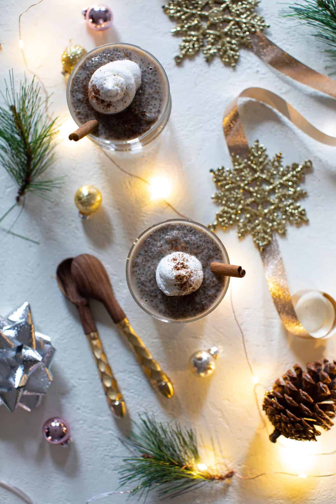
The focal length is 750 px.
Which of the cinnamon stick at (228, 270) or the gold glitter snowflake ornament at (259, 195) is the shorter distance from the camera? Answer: The cinnamon stick.
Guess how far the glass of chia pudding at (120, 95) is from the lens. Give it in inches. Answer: 22.5 inches.
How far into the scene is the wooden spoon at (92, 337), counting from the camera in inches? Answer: 24.9 inches.
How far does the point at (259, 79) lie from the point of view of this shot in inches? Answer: 25.6 inches.
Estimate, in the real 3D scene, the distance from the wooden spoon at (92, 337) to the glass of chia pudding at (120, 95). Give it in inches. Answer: 8.0 inches.
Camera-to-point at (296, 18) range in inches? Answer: 25.6 inches.
